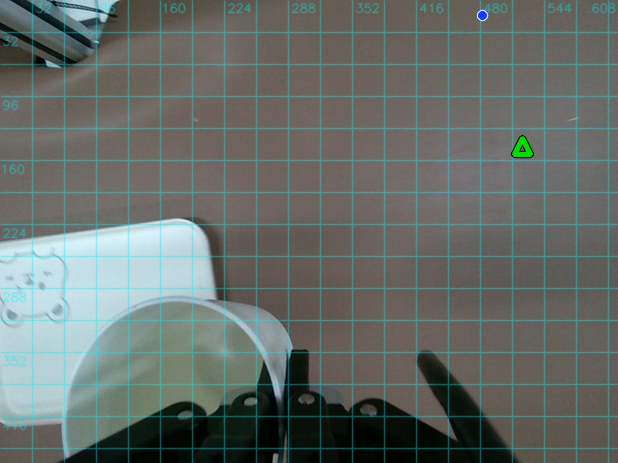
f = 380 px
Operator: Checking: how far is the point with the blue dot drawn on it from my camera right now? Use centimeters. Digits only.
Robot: 36.1
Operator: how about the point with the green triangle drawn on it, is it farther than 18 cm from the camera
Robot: Yes
